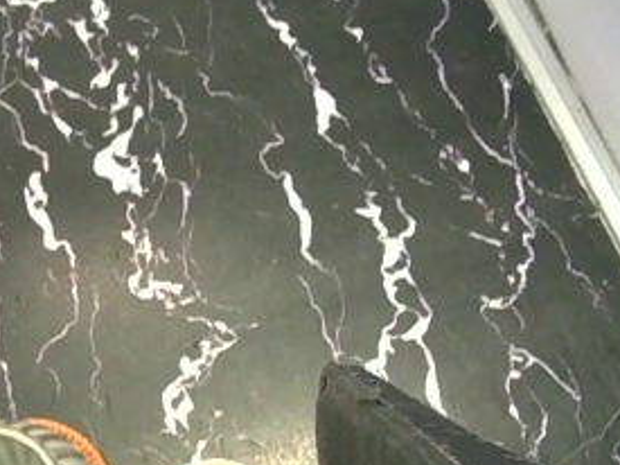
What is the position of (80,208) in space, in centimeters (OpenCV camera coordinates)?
(-13.7, -1.4, 57.1)

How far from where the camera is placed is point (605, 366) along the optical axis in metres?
0.54

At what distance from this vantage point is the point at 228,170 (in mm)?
578

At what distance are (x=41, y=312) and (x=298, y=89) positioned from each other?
0.20m

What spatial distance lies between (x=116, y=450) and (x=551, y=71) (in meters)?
0.33

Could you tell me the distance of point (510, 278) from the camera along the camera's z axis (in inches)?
21.79

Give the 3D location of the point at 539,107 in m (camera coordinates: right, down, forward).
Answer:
(0.123, -0.069, 0.590)

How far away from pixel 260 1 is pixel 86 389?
26.3cm

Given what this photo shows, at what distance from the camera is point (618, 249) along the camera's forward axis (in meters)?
0.56

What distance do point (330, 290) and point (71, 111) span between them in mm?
194

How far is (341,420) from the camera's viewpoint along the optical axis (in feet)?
0.46

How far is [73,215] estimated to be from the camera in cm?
56.9

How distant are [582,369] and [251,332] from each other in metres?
0.17

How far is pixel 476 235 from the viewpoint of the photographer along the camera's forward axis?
56.2cm

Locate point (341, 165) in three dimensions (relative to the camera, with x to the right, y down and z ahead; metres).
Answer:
(0.015, -0.038, 0.579)

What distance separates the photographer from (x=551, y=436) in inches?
20.59

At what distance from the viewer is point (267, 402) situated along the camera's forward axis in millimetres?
529
